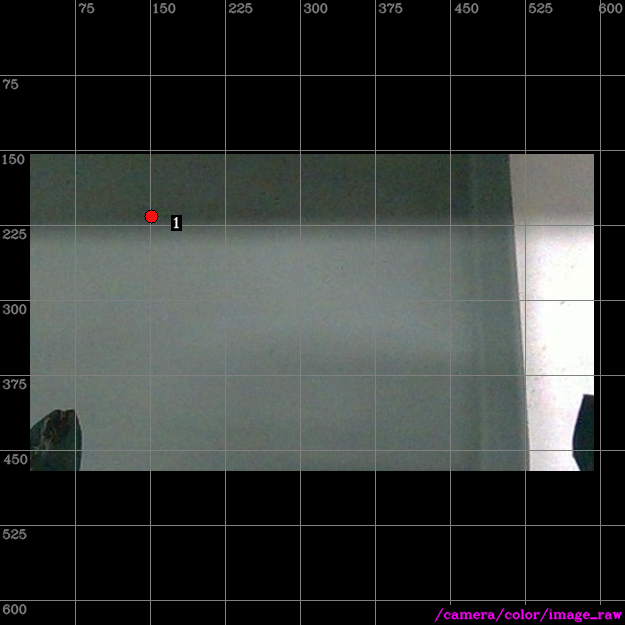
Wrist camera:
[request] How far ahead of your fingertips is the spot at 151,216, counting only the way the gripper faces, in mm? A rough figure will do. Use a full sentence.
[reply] Only counting the approach direction, the spot at 151,216 is forward of the fingertip plane by 130 mm.
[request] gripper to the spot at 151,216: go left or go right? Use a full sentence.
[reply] Compared with the jaws, the spot at 151,216 is off to the left.
